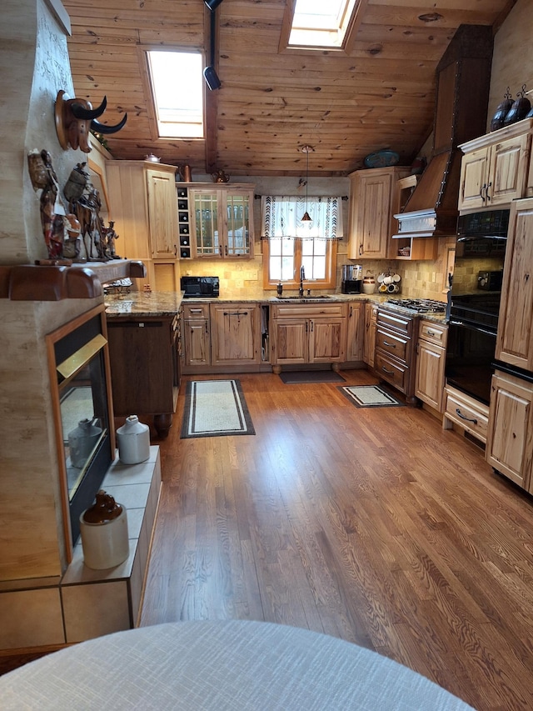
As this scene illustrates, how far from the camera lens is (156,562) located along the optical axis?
2238mm

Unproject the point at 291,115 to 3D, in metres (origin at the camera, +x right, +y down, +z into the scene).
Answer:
(0.25, -2.48, 4.79)

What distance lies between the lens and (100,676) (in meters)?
0.76

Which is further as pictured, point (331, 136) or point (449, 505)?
point (331, 136)

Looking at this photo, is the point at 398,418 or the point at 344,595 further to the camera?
the point at 398,418

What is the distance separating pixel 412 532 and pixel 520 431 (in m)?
0.93

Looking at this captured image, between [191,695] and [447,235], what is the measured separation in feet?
14.2

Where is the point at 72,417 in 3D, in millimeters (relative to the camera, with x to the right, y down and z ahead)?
(-850, 271, 2033)

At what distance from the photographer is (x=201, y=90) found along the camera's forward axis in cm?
451

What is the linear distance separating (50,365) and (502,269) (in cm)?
262

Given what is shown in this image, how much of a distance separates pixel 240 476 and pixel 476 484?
1.54 meters

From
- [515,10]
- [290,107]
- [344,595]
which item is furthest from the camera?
[290,107]

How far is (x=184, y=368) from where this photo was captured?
17.9 ft

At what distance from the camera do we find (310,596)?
2018mm

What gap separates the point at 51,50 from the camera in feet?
5.61

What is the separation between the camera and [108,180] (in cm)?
500

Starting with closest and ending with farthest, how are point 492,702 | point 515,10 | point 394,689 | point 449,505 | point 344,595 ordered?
point 394,689 → point 492,702 → point 344,595 → point 449,505 → point 515,10

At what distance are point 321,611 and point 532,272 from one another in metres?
2.11

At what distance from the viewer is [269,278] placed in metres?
6.03

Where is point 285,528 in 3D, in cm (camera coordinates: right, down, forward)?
(10, 94, 252)

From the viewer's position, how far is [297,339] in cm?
549

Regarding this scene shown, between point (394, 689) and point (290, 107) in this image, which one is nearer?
point (394, 689)

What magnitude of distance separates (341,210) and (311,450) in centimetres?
356
